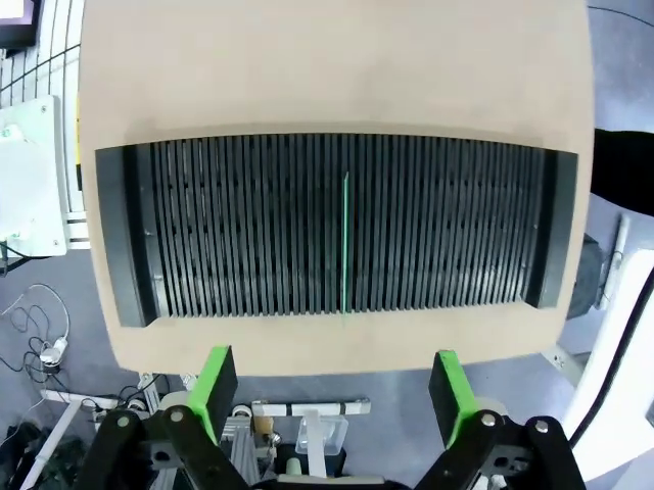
- For the rack near (226,226) and the spot at (570,362), whose distance to the camera is larger?
= spot at (570,362)
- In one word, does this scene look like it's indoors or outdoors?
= Indoors
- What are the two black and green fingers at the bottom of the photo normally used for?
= They are used for gripping and picking things up.
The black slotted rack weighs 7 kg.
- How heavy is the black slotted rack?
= 7 kg
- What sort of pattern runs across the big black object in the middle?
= It has a row of narrow parallel slots running side by side.
